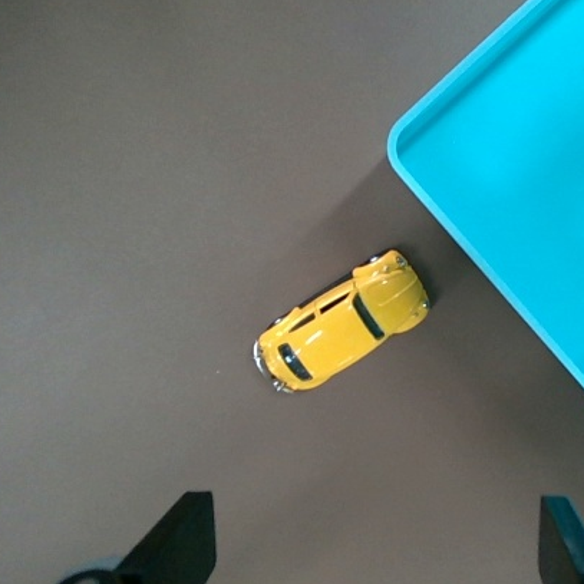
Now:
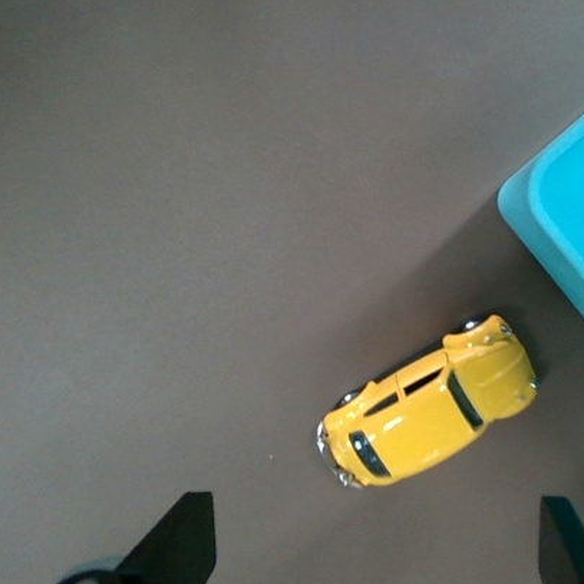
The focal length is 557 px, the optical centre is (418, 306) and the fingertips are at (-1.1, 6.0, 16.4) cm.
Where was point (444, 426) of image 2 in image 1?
[352, 338]
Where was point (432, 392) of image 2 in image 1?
[341, 310]
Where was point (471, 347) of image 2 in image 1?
[374, 276]
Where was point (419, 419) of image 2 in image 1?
[333, 333]
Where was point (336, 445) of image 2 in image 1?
[269, 358]
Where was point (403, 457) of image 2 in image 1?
[322, 363]
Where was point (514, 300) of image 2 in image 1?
[409, 237]
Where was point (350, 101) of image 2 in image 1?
[267, 76]
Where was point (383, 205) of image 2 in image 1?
[299, 162]
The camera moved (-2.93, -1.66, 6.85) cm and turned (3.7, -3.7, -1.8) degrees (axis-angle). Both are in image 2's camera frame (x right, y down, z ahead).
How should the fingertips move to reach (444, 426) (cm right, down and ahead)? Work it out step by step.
Match in image 1: (352, 338)
Lens distortion: small
With the camera's turn undone = (352, 338) rotated by (-3.7, 3.7, 1.8) degrees = (386, 372)
Shift in x = 386 - 444 = -58 px
Pixels from centre = 386 - 418 = -32 px
Depth = (focal length * move right - pixels from centre * move ahead) / shift = (557 * (-2.93) - (-32) * 6.85) / (-58) = (-1632.01 - (-219.2)) / (-58) = -1412.81 / (-58) = 24.4 cm
Right of the camera = (x - centre x) * depth / focal length = (444 - 418) * 24.4 / 557 = 1.1 cm
Down from the camera = (y - centre y) * depth / focal length = (426 - 306) * 24.4 / 557 = 5.3 cm
Offset = (right, down, depth) - fingertips = (1.1, 5.3, 24.4) - (-1.1, 6.0, 16.4) = (2.2, -0.7, 8.0) cm
If I closed now, would that point be between the fingertips? no
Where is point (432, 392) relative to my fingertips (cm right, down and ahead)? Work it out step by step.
Match in image 1: (341, 310)
Lens distortion: small
With the camera's turn undone = (341, 310) rotated by (-3.7, 3.7, 1.8) degrees = (377, 344)
Shift in x = 377 - 432 = -55 px
Pixels from centre = 377 - 418 = -41 px
Depth = (focal length * move right - pixels from centre * move ahead) / shift = (557 * (-2.93) - (-41) * 6.85) / (-55) = (-1632.01 - (-280.85)) / (-55) = -1351.16 / (-55) = 24.6 cm
Right of the camera = (x - centre x) * depth / focal length = (432 - 418) * 24.6 / 557 = 0.6 cm
Down from the camera = (y - centre y) * depth / focal length = (392 - 306) * 24.6 / 557 = 3.8 cm
Offset = (right, down, depth) - fingertips = (0.6, 3.8, 24.6) - (-1.1, 6.0, 16.4) = (1.7, -2.2, 8.2) cm
If I closed now, would that point be between the fingertips? no
